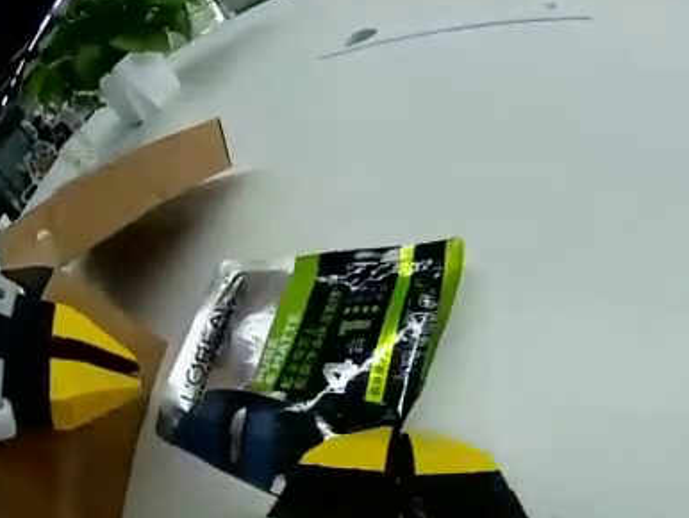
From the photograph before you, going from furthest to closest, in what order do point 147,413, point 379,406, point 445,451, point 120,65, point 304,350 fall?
point 120,65 > point 147,413 > point 304,350 > point 379,406 > point 445,451

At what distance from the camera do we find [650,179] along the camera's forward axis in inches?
5.37

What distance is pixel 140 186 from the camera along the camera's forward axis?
0.201 meters

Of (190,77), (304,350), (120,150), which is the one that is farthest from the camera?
(190,77)

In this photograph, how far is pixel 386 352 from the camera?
14.4cm

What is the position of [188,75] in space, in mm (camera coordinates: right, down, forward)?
(-340, -376, 676)

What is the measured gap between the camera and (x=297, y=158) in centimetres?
27.1

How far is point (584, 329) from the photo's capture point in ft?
0.393

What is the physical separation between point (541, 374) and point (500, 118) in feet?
0.513

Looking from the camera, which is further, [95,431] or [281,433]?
[95,431]

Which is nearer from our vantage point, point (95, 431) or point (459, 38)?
point (95, 431)

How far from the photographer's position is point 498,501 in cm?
6.7

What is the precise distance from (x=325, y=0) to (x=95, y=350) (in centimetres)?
69.0

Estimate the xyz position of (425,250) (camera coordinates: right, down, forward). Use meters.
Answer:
(0.035, -0.003, 0.160)

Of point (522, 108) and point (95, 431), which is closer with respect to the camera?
point (95, 431)

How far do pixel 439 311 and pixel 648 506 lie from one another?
0.366ft

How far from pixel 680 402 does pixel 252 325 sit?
19.7cm

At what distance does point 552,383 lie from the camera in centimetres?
11.5

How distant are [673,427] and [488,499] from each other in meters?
0.081

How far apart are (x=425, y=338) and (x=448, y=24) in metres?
0.329

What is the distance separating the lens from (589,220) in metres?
0.142

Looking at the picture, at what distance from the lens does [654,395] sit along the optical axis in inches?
3.65

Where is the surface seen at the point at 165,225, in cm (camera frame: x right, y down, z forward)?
(-16.2, -2.9, 31.1)
